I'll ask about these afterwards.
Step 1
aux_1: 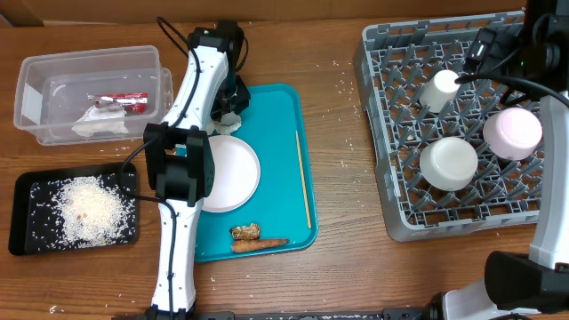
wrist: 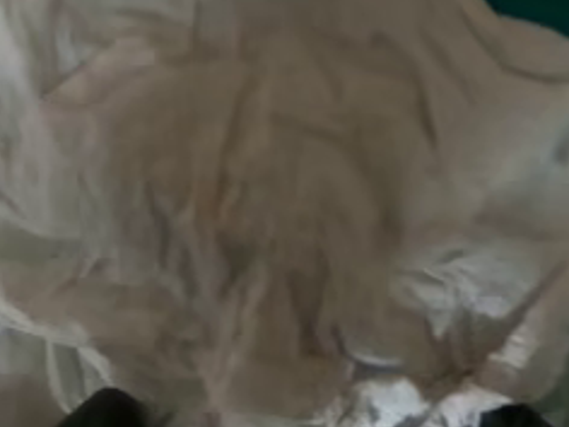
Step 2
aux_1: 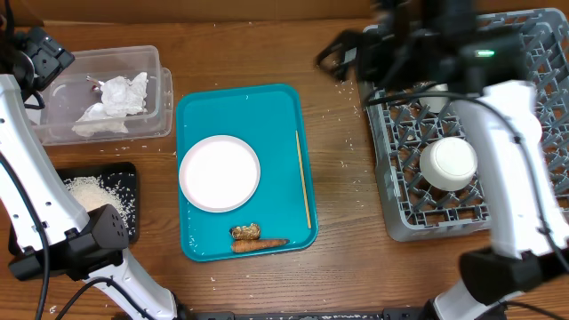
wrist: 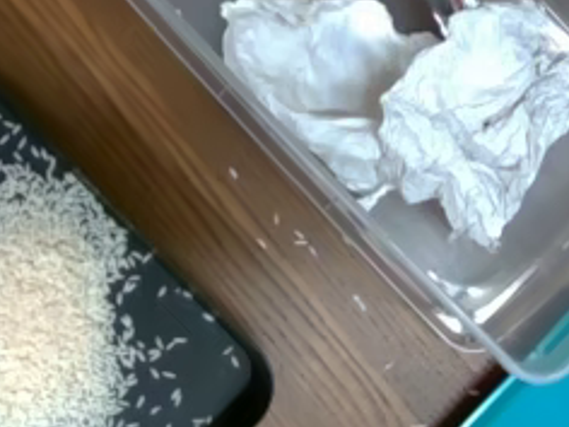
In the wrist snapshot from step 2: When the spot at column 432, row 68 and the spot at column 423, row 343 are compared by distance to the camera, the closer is the spot at column 432, row 68.
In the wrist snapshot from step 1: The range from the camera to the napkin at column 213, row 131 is 3.1 inches.
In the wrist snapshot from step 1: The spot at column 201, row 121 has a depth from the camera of 3.1 inches.
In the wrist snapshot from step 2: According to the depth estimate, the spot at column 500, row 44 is 15.1 inches from the camera.
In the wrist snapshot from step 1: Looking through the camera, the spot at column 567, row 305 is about 3.2 inches away.
